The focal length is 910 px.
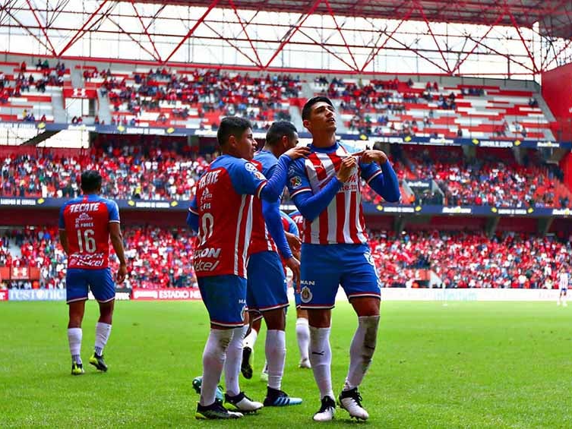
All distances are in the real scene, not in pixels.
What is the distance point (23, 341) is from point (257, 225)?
9256 millimetres

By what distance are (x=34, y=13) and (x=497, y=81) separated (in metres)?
32.6

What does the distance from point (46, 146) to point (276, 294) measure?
48807 millimetres

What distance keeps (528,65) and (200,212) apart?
63.2 metres

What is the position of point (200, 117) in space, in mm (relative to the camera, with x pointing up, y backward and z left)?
(6038, -56818, 5328)

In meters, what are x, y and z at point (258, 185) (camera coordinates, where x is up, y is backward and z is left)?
(0.23, -7.38, 0.22)

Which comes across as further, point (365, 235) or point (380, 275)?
point (380, 275)

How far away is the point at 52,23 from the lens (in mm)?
56724

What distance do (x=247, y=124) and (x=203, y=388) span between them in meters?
2.28

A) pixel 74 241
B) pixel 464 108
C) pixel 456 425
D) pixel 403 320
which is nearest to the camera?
pixel 456 425

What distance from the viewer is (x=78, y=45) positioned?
61057mm

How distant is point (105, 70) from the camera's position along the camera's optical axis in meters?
60.1

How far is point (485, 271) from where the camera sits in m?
53.0

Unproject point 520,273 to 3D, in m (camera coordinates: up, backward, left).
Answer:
(-3.50, -53.71, -13.86)

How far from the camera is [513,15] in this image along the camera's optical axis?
6203cm

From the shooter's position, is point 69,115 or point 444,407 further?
point 69,115

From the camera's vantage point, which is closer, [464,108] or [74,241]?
[74,241]

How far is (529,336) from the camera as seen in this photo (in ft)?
58.6

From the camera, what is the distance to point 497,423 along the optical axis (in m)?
7.10

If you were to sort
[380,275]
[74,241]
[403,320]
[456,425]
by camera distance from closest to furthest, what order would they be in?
[456,425] → [74,241] → [403,320] → [380,275]

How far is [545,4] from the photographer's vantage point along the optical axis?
6040cm

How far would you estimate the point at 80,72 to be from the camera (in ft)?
195

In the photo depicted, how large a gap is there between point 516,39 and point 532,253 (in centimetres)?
1717
